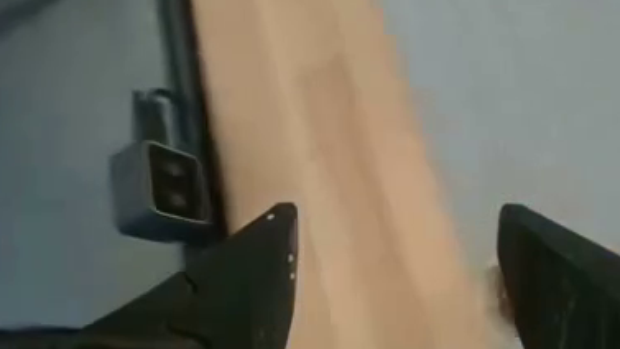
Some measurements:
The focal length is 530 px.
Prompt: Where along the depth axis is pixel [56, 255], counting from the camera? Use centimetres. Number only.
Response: 146.9

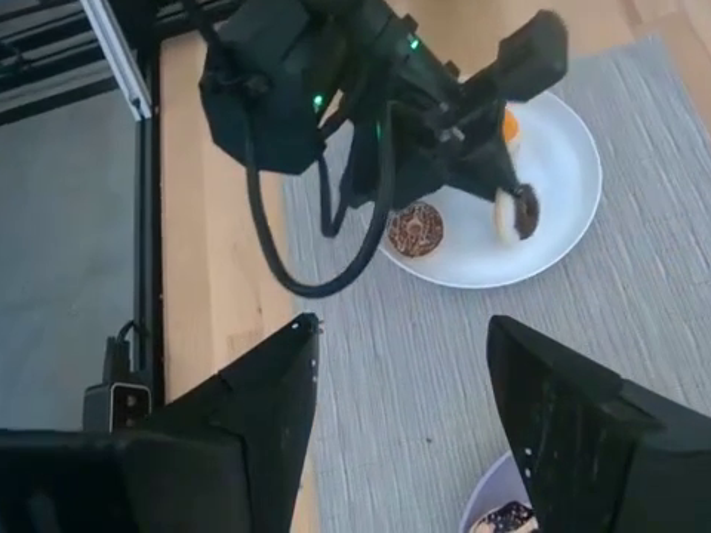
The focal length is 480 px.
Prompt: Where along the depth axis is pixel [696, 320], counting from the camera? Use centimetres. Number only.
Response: 34.3

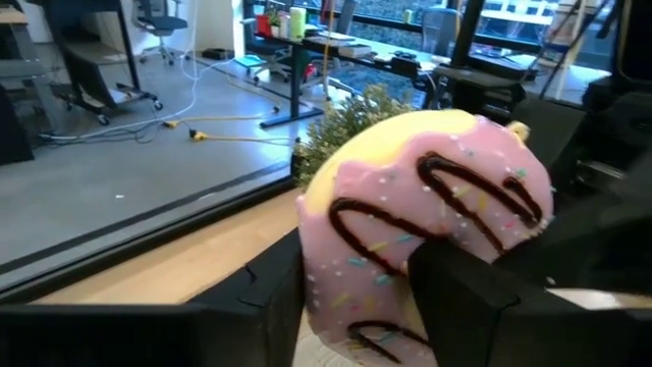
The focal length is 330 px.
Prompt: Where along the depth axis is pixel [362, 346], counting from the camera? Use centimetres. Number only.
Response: 9.9

